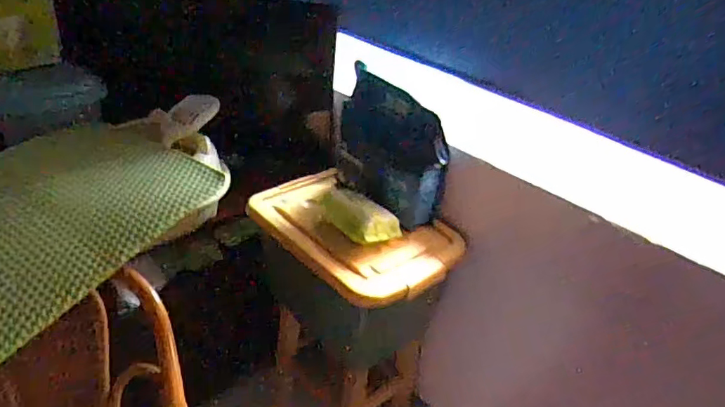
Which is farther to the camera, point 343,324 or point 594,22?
point 343,324

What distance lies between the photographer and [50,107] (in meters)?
1.232

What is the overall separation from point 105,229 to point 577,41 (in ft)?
2.977

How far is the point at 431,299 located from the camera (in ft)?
4.530

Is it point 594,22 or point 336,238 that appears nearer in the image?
point 594,22

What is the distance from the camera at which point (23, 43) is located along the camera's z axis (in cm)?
120.6

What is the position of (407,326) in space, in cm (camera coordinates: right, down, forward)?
(12.0, 33.1, 144.3)

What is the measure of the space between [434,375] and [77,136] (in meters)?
1.055

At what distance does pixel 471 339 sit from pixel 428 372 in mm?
177

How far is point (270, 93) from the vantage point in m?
1.352

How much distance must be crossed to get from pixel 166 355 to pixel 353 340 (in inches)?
28.16

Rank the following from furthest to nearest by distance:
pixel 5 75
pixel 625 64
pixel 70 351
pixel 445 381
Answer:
pixel 445 381
pixel 5 75
pixel 70 351
pixel 625 64

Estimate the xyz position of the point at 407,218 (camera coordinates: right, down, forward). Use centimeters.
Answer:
(9.7, 3.2, 115.7)

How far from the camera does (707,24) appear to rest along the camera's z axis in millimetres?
749

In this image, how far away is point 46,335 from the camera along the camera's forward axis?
3.233 ft

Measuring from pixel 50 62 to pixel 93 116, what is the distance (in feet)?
0.493

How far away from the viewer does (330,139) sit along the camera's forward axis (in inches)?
53.96

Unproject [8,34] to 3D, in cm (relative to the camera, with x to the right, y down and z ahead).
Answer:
(-78.7, -37.5, 119.3)

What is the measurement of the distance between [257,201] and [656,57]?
2.741 feet

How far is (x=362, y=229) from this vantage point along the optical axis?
1.081m

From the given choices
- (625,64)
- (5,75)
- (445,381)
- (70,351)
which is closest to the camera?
(625,64)

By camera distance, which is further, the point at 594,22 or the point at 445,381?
the point at 445,381

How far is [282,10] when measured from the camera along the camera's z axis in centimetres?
127.6
